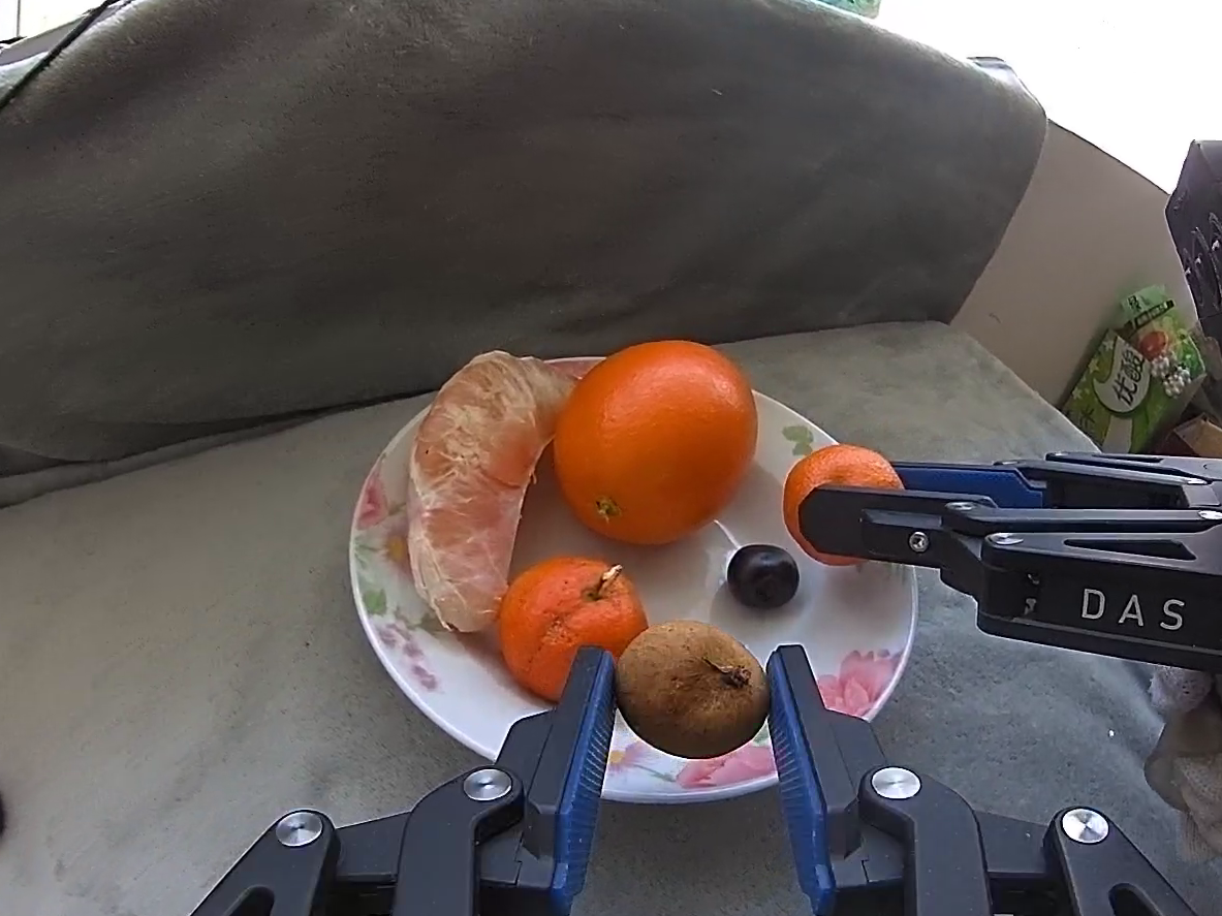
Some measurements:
Operator: Would the horizontal pixel coordinate of the centre be smaller than that of the floral white plate at (373, 557)?
Robot: no
Operator: After rotating the photo 90 degrees counterclockwise, is the dark cherry at (763, 574) lower or higher than the small mandarin at (574, 626)?
Robot: higher
Operator: A person stands across from the camera looking straight at it. To that person, is the dark cherry at (763, 574) on the left or right side of the grey-covered backrest at (453, 155)?
Robot: left
Operator: Which way would a fan aimed from the brown fruit at (694, 689) at the grey-covered backrest at (453, 155) push the air, right or left as seen by the camera?
Robot: left
